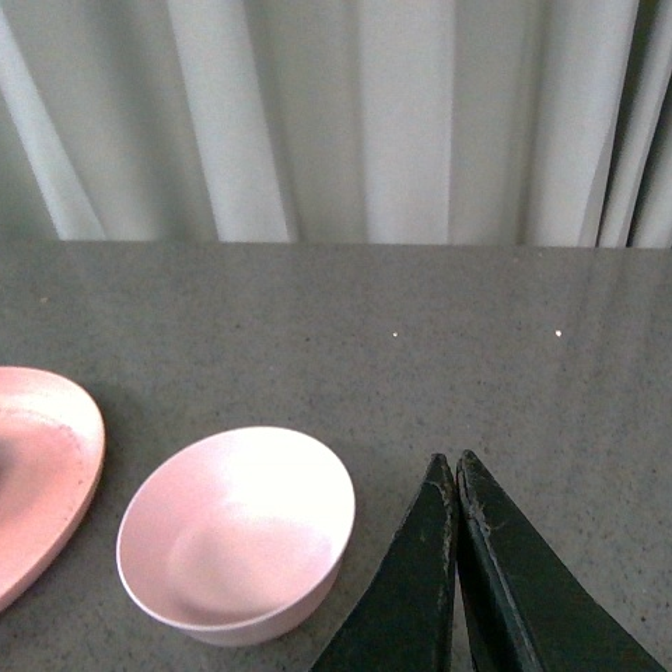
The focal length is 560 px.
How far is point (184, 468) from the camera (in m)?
0.324
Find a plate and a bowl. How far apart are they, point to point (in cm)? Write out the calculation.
Plate: pixel (37, 426), depth ≈ 39.4 cm
Bowl: pixel (233, 539), depth ≈ 32.3 cm
Offset across the image ≈ 17.2 cm
Depth offset = 39.4 − 32.3 = 7.1 cm
Total distance = √(offset across the image² + depth offset²) = √(17.2² + 7.1²) = 18.6 cm
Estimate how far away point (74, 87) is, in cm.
53.9
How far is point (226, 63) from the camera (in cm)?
52.2
